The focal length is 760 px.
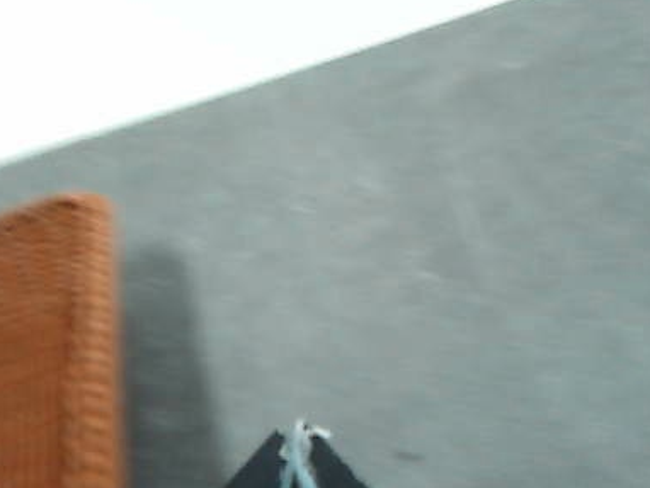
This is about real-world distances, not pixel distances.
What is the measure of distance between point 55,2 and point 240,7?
0.519 ft

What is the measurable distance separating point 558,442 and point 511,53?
0.430 metres

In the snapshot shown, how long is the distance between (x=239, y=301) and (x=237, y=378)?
0.217 ft

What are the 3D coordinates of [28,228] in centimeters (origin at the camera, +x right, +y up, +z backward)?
(-16.2, 0.8, -41.6)

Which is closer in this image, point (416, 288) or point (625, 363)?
point (625, 363)

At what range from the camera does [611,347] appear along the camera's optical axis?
0.314m

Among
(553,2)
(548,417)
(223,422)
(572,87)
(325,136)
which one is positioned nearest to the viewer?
(548,417)

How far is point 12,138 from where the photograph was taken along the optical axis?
0.712 metres

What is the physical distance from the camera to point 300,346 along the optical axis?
364mm

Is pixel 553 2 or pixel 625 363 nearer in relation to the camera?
pixel 625 363

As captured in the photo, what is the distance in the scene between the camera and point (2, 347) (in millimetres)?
407

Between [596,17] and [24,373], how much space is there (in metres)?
0.529

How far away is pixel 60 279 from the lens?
42.4 centimetres

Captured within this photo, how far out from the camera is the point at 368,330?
14.25 inches

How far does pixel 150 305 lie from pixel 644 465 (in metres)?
0.269

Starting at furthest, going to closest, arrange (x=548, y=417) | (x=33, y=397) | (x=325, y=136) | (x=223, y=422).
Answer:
1. (x=325, y=136)
2. (x=33, y=397)
3. (x=223, y=422)
4. (x=548, y=417)

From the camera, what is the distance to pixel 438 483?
27.3 cm

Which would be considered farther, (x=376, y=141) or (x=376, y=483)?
(x=376, y=141)

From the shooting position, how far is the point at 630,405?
0.285 m

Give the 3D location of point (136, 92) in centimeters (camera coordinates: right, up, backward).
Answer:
(-17.3, 13.9, -71.6)

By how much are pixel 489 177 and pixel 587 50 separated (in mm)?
200

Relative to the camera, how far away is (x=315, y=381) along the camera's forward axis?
338mm

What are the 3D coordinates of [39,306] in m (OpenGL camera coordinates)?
(-0.159, -0.035, -0.424)
